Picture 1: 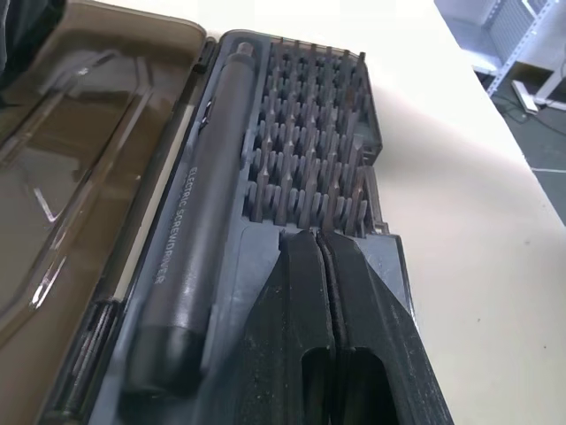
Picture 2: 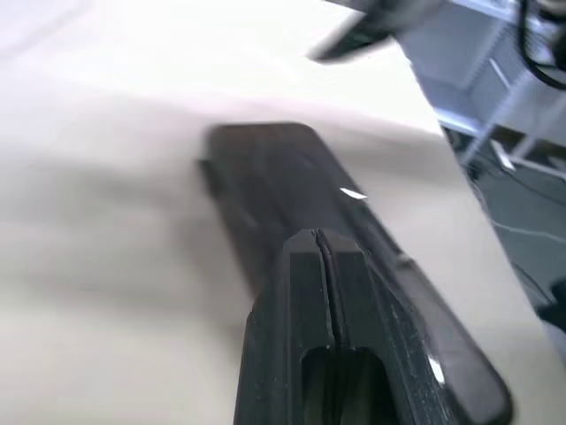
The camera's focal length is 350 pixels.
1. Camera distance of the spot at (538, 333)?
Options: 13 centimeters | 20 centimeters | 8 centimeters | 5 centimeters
20 centimeters
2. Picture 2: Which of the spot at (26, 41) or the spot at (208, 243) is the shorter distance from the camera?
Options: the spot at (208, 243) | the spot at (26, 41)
the spot at (208, 243)
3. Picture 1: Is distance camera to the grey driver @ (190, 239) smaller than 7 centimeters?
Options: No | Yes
No
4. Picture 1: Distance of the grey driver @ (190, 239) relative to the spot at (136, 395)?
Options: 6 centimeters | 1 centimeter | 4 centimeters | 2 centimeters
4 centimeters
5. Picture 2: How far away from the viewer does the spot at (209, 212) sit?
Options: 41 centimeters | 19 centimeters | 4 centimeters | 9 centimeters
19 centimeters
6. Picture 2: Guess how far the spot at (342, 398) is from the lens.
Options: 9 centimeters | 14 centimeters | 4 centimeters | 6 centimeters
6 centimeters
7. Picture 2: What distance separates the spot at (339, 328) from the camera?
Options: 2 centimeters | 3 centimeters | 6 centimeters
6 centimeters
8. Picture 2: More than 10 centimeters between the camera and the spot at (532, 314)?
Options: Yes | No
Yes
